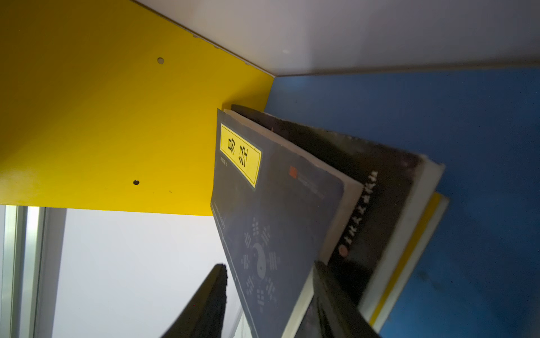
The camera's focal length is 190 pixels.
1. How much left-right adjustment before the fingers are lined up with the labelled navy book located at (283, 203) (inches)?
0.5 in right
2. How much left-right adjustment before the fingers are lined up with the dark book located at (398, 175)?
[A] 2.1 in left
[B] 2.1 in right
B
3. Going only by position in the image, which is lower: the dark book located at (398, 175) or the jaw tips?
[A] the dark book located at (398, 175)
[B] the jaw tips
B
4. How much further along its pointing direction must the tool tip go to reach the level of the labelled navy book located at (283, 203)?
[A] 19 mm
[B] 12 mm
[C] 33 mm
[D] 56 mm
C
